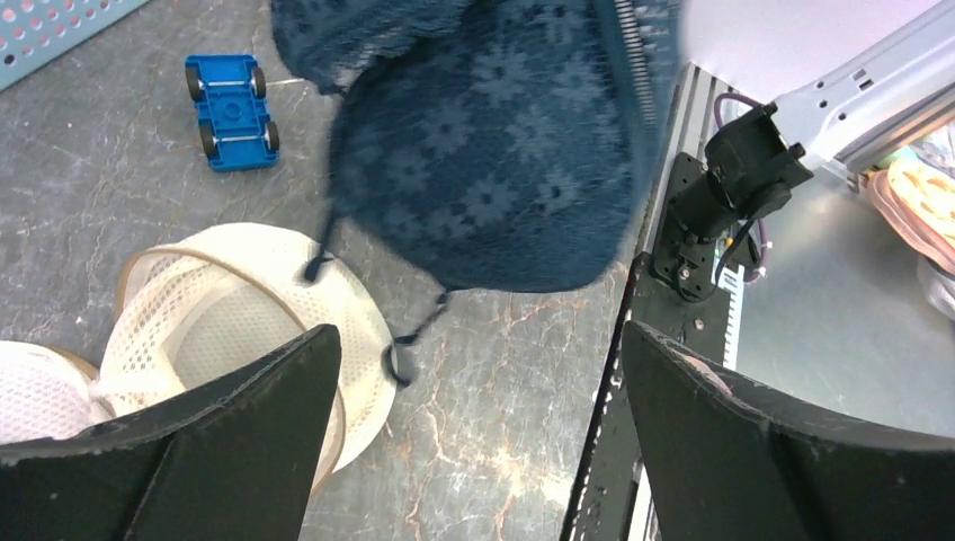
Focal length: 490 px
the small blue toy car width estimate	54 mm
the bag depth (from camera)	363 mm
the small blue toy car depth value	403 mm
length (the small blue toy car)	100 mm
